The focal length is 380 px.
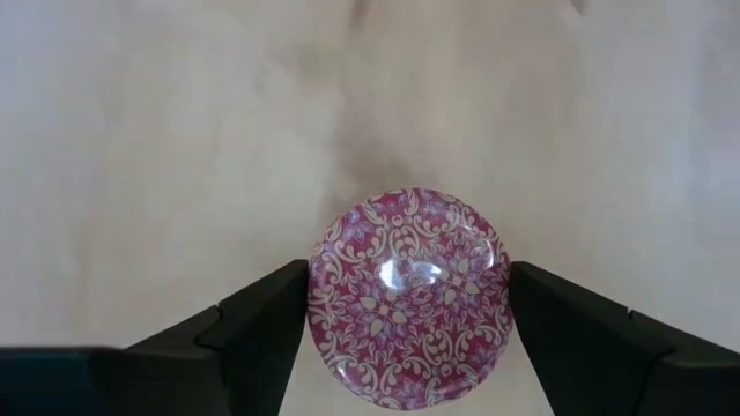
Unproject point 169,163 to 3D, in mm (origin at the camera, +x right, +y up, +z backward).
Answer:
(-81, 19, -147)

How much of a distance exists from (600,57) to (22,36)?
230 mm

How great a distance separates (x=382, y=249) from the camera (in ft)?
0.333

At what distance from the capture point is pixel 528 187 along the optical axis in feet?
0.453

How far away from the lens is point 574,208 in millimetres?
137

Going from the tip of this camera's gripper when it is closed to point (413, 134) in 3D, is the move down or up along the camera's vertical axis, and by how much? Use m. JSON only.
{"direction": "up", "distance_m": 0.048}

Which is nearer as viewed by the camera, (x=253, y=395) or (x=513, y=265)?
(x=253, y=395)

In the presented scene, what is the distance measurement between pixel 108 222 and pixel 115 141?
3.3 cm

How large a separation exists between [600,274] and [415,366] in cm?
8.2

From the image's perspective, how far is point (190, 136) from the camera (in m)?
0.147

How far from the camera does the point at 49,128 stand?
15.1 cm

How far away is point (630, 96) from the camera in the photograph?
13.7 centimetres

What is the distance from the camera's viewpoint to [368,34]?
0.144m

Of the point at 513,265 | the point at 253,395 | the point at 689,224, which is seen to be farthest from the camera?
the point at 689,224

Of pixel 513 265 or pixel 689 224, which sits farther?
pixel 689 224

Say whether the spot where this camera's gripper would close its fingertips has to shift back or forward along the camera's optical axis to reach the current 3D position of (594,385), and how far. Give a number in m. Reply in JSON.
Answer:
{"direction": "back", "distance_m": 0.039}

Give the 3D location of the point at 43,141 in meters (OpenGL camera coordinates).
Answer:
(-0.135, 0.029, -0.151)

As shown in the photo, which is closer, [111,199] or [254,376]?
[254,376]

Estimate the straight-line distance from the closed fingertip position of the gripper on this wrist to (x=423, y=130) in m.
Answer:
0.060

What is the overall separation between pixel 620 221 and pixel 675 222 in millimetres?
20

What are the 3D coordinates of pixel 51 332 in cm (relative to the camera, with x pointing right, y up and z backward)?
(-12.9, -4.8, -14.8)

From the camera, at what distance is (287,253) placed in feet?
0.469

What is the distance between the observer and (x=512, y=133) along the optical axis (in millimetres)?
139

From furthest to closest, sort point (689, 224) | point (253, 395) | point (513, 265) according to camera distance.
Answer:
point (689, 224)
point (513, 265)
point (253, 395)

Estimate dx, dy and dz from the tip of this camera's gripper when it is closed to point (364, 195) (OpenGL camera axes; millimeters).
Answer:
(-13, 25, -32)

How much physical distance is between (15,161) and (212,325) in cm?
15.1

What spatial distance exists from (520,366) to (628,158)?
86 mm
